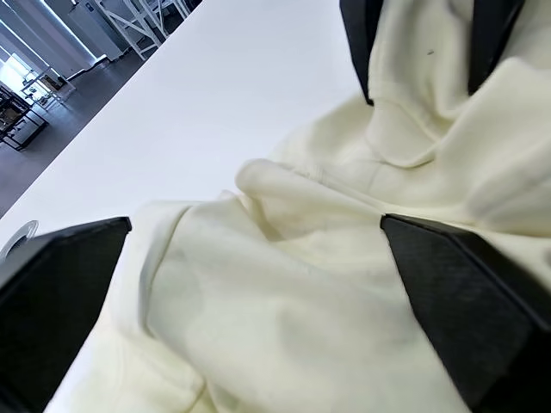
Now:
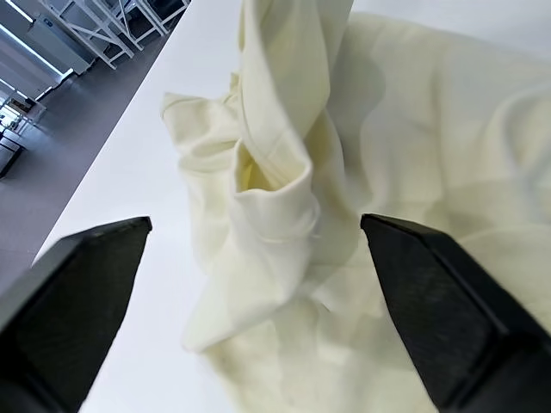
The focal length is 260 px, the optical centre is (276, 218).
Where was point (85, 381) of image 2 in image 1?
on the gripper
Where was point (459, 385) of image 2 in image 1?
on the gripper
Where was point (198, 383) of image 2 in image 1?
hidden
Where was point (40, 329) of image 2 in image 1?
on the gripper
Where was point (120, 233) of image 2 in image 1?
on the gripper
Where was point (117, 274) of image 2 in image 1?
on the gripper
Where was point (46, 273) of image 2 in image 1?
on the gripper
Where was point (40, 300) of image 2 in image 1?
on the gripper
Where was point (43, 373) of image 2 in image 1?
on the gripper
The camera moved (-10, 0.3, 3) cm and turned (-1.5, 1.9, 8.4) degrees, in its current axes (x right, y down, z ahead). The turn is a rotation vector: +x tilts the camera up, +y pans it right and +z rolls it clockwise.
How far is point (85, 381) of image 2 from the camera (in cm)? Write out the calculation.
Same point in image 1: it moves with the camera, so can't triangulate
Depth ≈ 6.1 cm
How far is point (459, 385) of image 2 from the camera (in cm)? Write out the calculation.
Same point in image 1: it moves with the camera, so can't triangulate
Depth ≈ 5.5 cm
